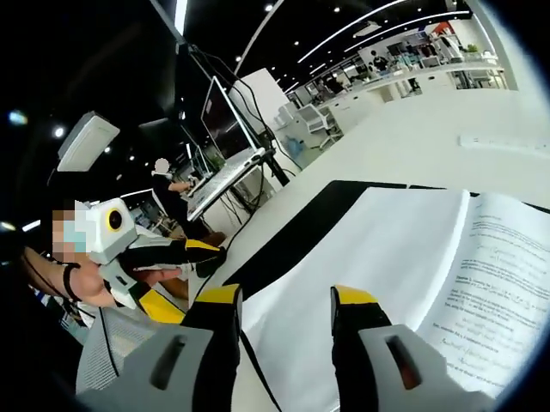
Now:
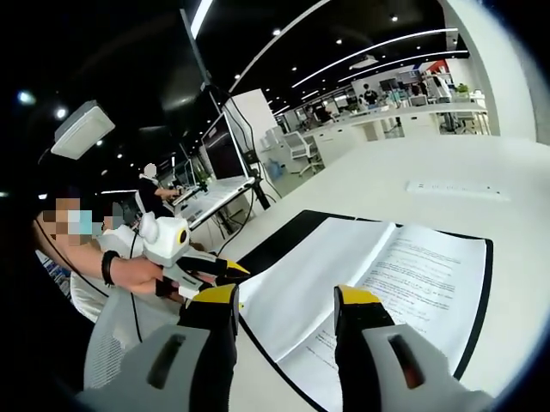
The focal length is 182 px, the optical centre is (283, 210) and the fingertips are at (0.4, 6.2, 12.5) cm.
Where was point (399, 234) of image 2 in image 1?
[479, 209]
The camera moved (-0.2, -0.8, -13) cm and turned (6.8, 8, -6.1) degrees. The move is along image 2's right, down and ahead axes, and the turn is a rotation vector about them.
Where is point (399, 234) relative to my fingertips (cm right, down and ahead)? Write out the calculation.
Same point in image 1: (479, 209)
Lens distortion: too large to triangulate
Estimated depth ≈ 26.1 cm
Right of the camera ≈ 19.7 cm
Down from the camera ≈ 4.1 cm
From the fingertips = (right, down, depth) - fingertips = (19.7, 4.1, 26.1) - (0.4, 6.2, 12.5) = (19.3, -2.1, 13.6) cm
Between the fingers? no
